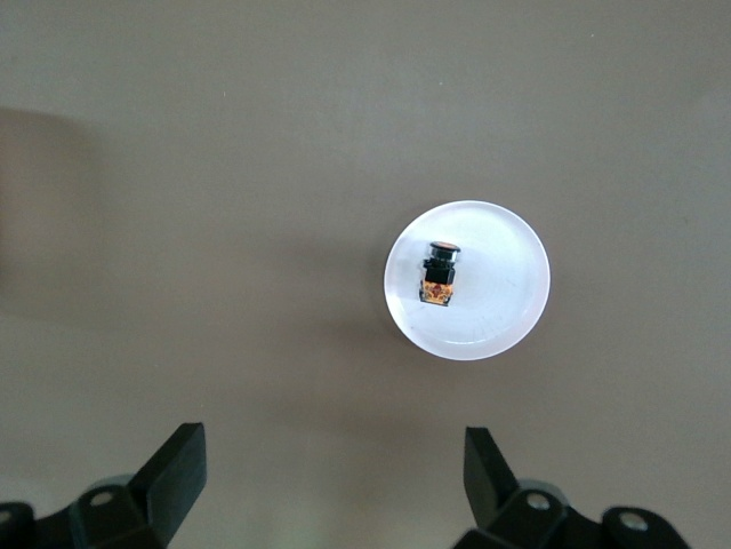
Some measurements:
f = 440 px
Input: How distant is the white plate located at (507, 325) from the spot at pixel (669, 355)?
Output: 196 millimeters
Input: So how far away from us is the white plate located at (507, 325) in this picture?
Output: 517 millimeters
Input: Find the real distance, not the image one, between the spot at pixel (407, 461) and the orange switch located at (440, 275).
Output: 258 millimeters
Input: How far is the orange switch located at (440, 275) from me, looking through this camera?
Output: 491 millimeters
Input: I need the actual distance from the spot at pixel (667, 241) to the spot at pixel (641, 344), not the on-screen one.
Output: 123 millimeters
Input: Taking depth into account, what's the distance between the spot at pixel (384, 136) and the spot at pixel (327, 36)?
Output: 123 millimeters
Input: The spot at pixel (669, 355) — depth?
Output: 518 millimeters
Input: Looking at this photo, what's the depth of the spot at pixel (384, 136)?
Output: 494 millimeters
